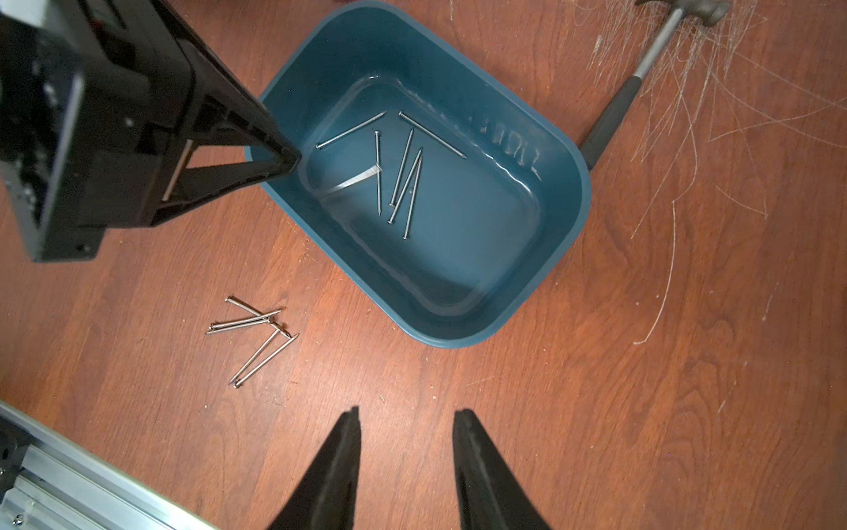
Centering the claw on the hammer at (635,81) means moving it 18.0 cm right and 10.3 cm up.
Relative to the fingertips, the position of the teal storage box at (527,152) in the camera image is higher.
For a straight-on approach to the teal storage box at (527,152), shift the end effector 8.4 cm right and 5.7 cm up.
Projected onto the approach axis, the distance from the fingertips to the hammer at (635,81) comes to 21.7 cm.
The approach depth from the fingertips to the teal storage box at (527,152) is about 17.4 cm.
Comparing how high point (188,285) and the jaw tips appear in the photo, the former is higher.
